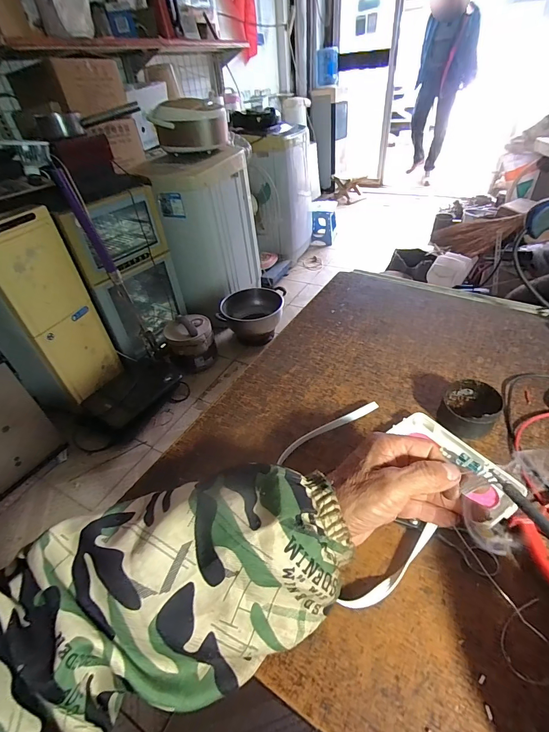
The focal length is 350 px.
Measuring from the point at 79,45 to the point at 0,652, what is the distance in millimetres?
2079

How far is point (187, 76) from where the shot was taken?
2190 millimetres

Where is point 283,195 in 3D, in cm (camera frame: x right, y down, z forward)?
(5.5, -101.6, 207.5)

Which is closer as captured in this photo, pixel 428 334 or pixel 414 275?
pixel 428 334

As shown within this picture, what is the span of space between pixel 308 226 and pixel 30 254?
1.92 m

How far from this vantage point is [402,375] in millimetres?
466

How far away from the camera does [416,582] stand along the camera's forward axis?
291mm

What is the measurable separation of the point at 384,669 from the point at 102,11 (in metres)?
2.41

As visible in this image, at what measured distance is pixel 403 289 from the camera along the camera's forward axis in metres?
0.62

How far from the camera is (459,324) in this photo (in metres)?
0.54

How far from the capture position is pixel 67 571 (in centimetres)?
24.3

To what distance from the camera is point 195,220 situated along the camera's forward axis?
1.52 meters

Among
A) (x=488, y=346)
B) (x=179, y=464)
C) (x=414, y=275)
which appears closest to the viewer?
(x=179, y=464)

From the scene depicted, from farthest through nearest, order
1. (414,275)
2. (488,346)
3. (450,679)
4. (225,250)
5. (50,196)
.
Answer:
1. (414,275)
2. (225,250)
3. (50,196)
4. (488,346)
5. (450,679)

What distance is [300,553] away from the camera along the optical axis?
240 mm

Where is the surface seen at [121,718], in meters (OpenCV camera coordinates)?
(-0.336, 0.773, 0.762)

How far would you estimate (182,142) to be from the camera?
1569 millimetres

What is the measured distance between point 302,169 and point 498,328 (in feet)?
7.13

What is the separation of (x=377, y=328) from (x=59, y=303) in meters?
1.05

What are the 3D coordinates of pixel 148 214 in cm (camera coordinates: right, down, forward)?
(-51.6, -62.0, 142.5)

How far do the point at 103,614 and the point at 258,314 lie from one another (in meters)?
1.63

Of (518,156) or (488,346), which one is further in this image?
(518,156)

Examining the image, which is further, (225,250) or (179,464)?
(225,250)
